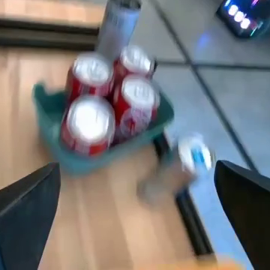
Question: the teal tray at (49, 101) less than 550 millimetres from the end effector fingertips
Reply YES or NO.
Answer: YES

